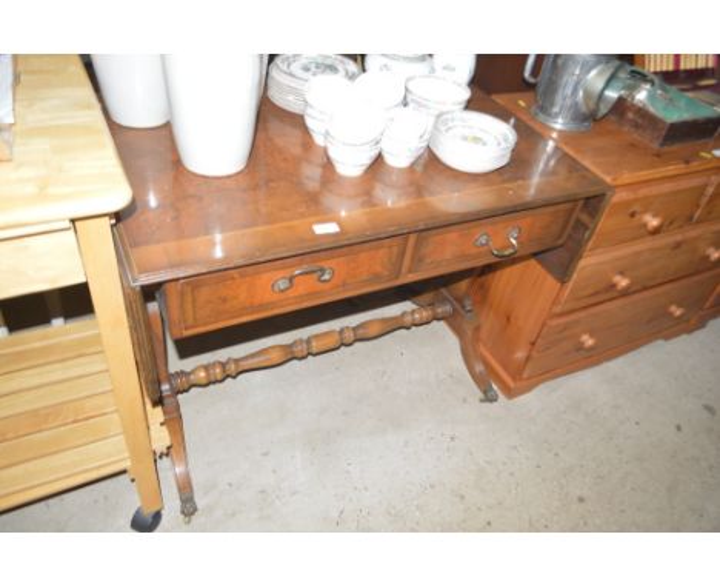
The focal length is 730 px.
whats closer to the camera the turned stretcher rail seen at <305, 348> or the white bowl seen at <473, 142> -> the white bowl
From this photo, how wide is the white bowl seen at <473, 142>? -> approx. 0.16 m
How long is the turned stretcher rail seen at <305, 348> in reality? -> approx. 0.71 m
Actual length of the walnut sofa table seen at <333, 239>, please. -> approx. 0.86 m
